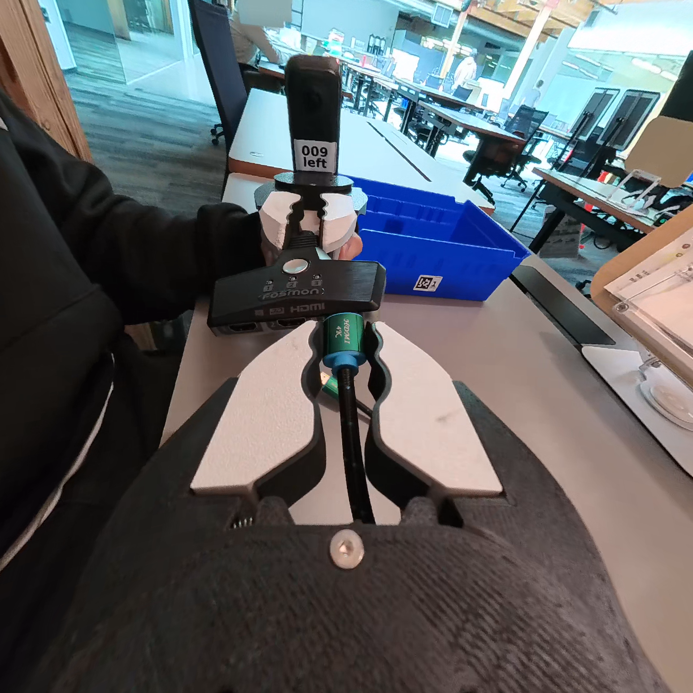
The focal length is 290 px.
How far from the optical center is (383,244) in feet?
1.271

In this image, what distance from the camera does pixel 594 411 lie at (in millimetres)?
385

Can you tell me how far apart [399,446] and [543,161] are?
21.453 feet

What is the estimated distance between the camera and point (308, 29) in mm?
4587

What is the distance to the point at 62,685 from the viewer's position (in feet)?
0.126

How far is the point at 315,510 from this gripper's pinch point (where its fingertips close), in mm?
162

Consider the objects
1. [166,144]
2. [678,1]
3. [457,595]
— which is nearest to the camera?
[457,595]

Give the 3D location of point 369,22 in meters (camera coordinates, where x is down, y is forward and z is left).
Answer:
(-5.450, 4.892, -0.386)

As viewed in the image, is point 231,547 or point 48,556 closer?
point 231,547

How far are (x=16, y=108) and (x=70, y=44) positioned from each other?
5626 mm

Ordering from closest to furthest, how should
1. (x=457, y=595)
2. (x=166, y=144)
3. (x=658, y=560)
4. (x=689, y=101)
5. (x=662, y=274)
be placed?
(x=457, y=595), (x=658, y=560), (x=662, y=274), (x=689, y=101), (x=166, y=144)

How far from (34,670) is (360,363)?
0.282 metres

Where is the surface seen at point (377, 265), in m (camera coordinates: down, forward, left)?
(-0.044, 0.158, -0.017)

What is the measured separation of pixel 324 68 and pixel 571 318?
57.7 centimetres

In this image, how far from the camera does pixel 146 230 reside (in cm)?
32.6

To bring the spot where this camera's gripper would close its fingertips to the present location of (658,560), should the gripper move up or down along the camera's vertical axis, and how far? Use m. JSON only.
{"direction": "down", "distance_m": 0.202}

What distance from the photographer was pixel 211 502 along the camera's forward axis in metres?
0.061

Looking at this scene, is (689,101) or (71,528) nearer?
(71,528)

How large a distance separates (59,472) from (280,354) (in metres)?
0.255

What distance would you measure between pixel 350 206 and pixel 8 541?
33.6 centimetres

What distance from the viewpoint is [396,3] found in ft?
16.060

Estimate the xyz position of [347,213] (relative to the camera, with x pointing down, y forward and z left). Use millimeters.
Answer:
(-98, 214, -1)

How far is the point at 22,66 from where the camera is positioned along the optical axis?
0.503 m

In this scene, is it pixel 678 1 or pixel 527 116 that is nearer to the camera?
pixel 527 116

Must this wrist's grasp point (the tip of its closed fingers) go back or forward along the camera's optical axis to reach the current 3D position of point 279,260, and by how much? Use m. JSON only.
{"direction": "forward", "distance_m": 0.022}

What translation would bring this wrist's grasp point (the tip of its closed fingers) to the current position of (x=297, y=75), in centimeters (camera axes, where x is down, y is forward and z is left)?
(-20.0, 7.8, 3.7)

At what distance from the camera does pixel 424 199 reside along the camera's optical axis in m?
0.563
